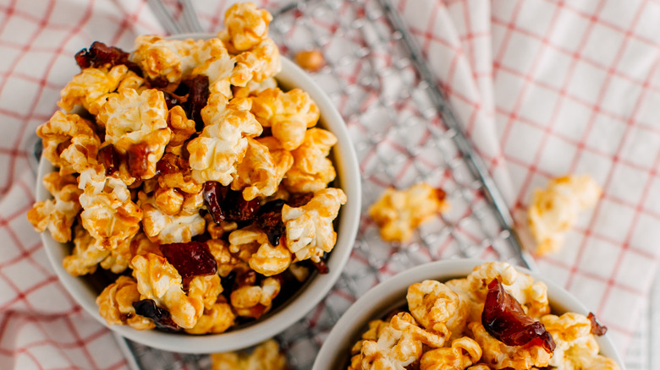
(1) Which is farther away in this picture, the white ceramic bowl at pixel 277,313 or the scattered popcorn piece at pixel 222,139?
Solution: The white ceramic bowl
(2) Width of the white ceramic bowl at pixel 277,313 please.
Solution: 0.102 metres
